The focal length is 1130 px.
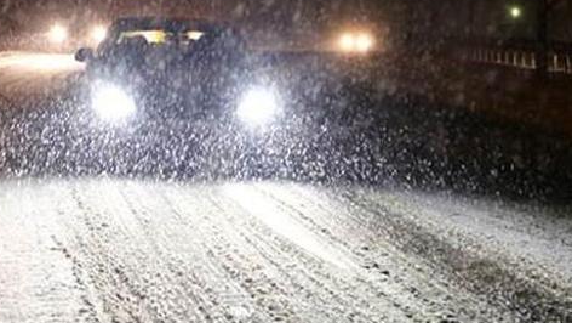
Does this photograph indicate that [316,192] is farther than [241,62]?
No

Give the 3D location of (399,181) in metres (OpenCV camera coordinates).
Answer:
(1.21, 0.21, 12.13)

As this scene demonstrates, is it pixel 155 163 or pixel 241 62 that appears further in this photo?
pixel 241 62

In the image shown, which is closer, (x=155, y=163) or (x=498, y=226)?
(x=498, y=226)

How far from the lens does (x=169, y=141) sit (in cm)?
1562

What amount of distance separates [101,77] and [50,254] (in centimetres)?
880

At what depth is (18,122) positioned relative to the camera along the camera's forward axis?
59.5ft

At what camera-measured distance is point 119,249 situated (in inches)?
320

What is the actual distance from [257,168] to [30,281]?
604cm

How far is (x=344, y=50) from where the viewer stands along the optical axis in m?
67.3

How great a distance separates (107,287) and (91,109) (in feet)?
34.0

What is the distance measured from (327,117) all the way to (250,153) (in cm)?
603

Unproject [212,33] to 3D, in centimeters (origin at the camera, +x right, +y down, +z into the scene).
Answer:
(-109, -190, 1681)

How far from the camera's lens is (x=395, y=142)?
53.4 feet

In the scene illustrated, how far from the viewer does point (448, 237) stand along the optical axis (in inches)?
351

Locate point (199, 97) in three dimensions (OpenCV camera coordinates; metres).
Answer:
(-1.22, -0.89, 15.86)

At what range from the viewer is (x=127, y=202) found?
10.3 meters

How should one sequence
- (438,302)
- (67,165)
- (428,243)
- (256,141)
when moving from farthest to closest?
(256,141), (67,165), (428,243), (438,302)

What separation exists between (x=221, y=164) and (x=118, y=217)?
3814 millimetres

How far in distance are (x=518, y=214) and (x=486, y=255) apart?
6.99 feet

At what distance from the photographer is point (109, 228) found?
8979 millimetres

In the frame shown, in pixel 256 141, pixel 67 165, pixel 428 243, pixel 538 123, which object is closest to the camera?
pixel 428 243

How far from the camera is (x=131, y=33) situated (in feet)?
59.3
